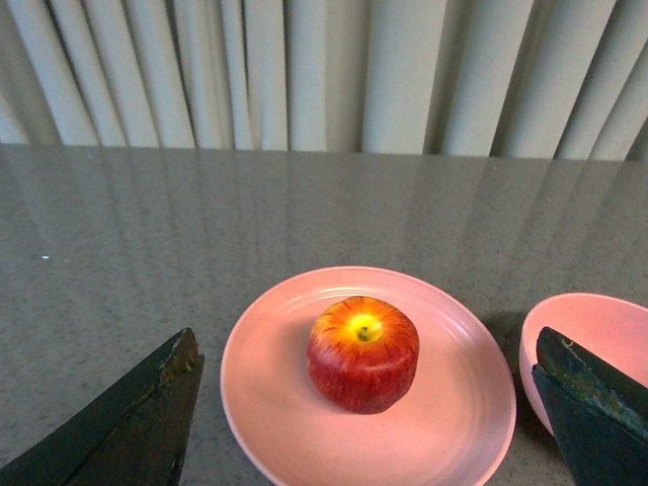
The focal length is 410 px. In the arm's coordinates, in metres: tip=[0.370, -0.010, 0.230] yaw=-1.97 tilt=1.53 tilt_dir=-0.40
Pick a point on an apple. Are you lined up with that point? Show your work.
Apple: at (362, 353)
Spot straight below the gripper: below the picture
Error right in the picture: about 0.021 m
Error up in the picture: about 0.088 m
Picture right, in the arm's axes = (cos(yaw), sin(yaw)) = (cos(-1.97), sin(-1.97)) = (-0.389, -0.921)
Picture up, in the arm's axes = (-sin(yaw), cos(yaw)) = (0.921, -0.389)
Move = error right * picture right + error up * picture up = 0.021 * (-0.389, -0.921) + 0.088 * (0.921, -0.389) = (0.073, -0.054) m
Target = tip + move = (0.370, -0.010) + (0.073, -0.054) = (0.443, -0.064) m
Length of the move = sqrt(0.073^2 + (-0.054)^2) = 0.091 m
Lined up (within 0.02 m)? 0.091 >= 0.02, so no
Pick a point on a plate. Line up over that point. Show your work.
Plate: at (456, 426)
Spot straight below the gripper: below the picture
Error right in the picture: about 0.089 m
Error up in the picture: about 0.083 m
Picture right, in the arm's axes = (cos(yaw), sin(yaw)) = (cos(-1.97), sin(-1.97)) = (-0.389, -0.921)
Picture up, in the arm's axes = (-sin(yaw), cos(yaw)) = (0.921, -0.389)
Move = error right * picture right + error up * picture up = 0.089 * (-0.389, -0.921) + 0.083 * (0.921, -0.389) = (0.042, -0.114) m
Target = tip + move = (0.370, -0.010) + (0.042, -0.114) = (0.412, -0.124) m
Length of the move = sqrt(0.042^2 + (-0.114)^2) = 0.121 m
Lined up before moving (within 0.02 m)? 0.121 >= 0.02, so no
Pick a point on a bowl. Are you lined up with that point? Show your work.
Bowl: at (588, 330)
Spot straight below the gripper: below the picture
Error right in the picture: about 0.202 m
Error up in the picture: about 0.147 m
Picture right, in the arm's axes = (cos(yaw), sin(yaw)) = (cos(-1.97), sin(-1.97)) = (-0.389, -0.921)
Picture up, in the arm's axes = (-sin(yaw), cos(yaw)) = (0.921, -0.389)
Move = error right * picture right + error up * picture up = 0.202 * (-0.389, -0.921) + 0.147 * (0.921, -0.389) = (0.057, -0.243) m
Target = tip + move = (0.370, -0.010) + (0.057, -0.243) = (0.427, -0.253) m
Length of the move = sqrt(0.057^2 + (-0.243)^2) = 0.250 m
Lined up (within 0.02 m)? 0.250 >= 0.02, so no
